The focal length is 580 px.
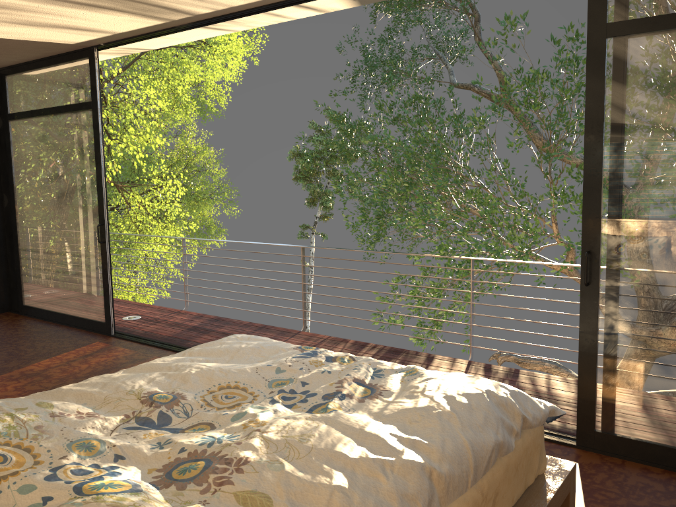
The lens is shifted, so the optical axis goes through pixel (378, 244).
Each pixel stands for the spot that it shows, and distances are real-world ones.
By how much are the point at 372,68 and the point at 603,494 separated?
1142 cm

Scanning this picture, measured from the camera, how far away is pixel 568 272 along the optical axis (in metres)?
9.86

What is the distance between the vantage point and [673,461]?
268cm

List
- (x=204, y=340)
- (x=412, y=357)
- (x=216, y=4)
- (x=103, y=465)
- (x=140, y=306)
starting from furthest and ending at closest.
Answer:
(x=140, y=306)
(x=204, y=340)
(x=412, y=357)
(x=216, y=4)
(x=103, y=465)

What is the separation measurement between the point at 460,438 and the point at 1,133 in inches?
242

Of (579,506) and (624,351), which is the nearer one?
(579,506)

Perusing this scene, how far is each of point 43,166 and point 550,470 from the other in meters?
5.33

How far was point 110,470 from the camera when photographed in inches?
58.4

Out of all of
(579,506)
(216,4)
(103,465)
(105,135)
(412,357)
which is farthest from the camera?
(105,135)

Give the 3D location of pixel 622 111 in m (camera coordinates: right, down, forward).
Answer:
(1.11, -0.61, 2.66)

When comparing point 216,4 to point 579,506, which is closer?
point 579,506

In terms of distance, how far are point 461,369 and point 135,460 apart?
9.39 feet

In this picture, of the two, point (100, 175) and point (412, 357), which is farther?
point (100, 175)

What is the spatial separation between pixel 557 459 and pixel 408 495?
101 centimetres

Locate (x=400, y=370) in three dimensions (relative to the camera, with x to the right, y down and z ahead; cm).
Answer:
(9, 50, 235)

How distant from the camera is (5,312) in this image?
20.3 ft

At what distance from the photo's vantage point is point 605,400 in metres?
2.83

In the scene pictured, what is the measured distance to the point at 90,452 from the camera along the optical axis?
1563 mm

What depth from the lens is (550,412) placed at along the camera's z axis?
2203 millimetres

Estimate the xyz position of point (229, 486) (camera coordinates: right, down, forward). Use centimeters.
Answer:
(-36, 58, 140)

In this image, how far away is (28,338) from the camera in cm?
510

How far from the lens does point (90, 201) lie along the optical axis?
5.16m

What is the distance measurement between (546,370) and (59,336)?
9485 millimetres
